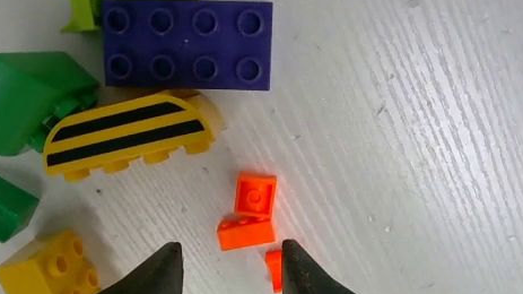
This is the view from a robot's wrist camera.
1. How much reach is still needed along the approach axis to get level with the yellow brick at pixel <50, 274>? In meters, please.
Close to 0.008 m.
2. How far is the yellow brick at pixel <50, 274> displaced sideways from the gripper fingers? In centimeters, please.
7.3 cm left or so.
